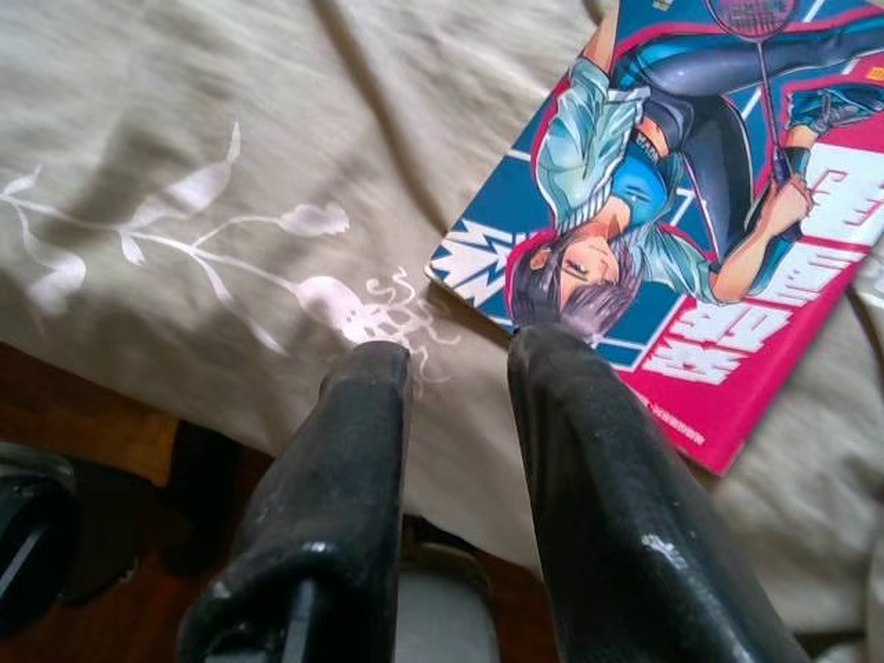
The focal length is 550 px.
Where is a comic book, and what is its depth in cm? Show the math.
Position in the image: (691, 194)
Edge pixels: (560, 77), (850, 278)
Apparent span = sqrt((850 - 560)**2 + (278 - 77)**2) = 353 px
Physical span ~ 15.2 cm
Depth = focal length * physical span / apparent span = 550 * 15.2 / 353 = 23.7 cm
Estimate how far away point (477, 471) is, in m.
0.26
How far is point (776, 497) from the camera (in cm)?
23.7
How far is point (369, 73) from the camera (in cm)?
26.1
